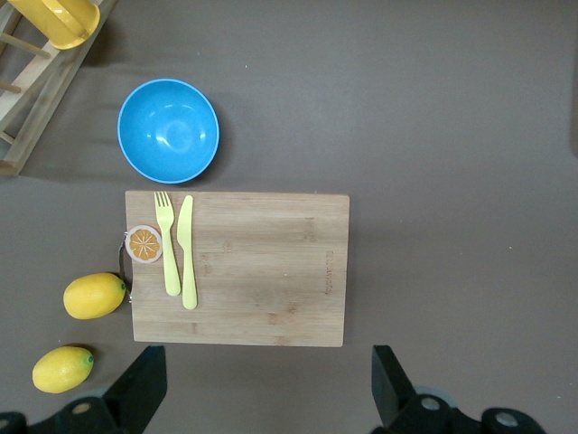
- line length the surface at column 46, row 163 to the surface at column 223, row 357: 0.403 m
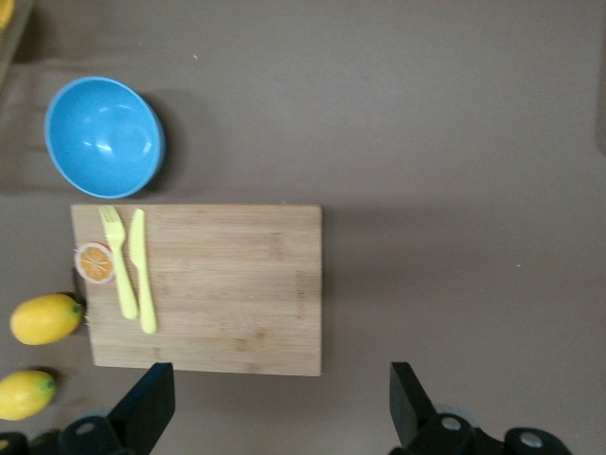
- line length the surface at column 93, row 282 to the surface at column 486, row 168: 0.532 m
